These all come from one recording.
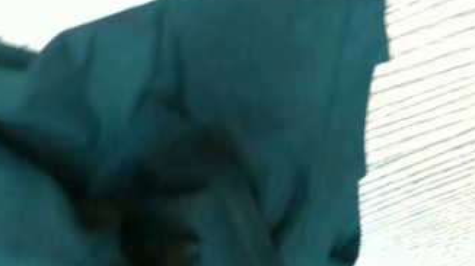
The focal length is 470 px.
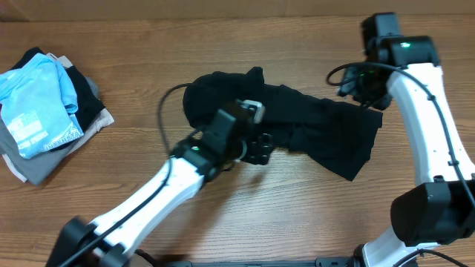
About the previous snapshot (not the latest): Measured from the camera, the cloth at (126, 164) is 0.274 metres away.
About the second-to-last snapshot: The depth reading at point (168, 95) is 0.270 metres.
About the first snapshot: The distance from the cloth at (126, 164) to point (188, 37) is 0.083 metres.
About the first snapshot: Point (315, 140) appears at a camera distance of 0.286 metres.
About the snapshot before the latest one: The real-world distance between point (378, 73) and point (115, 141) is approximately 0.154 metres.
